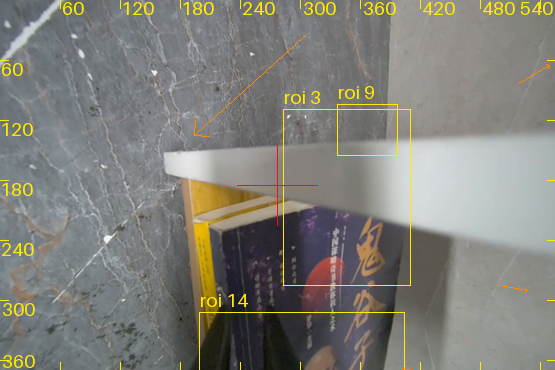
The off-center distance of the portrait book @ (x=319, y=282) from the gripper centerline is 3.5 cm to the right.
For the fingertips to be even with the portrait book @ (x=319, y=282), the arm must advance 1.8 cm.
